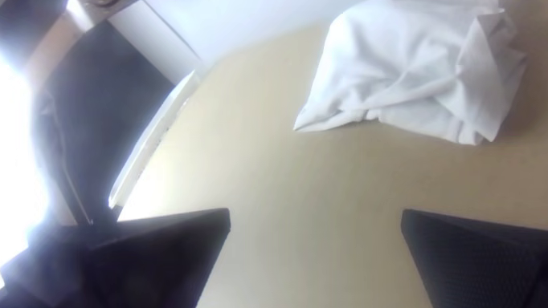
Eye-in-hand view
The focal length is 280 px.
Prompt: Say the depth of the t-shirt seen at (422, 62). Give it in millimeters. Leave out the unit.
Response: 252

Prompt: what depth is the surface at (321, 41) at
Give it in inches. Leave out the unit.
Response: 20.3

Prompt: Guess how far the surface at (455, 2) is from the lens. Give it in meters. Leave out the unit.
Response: 0.243

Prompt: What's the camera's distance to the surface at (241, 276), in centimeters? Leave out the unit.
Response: 30.6

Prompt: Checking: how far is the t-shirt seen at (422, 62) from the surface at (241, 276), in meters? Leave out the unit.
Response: 0.319

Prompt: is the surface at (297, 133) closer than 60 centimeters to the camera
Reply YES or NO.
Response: YES

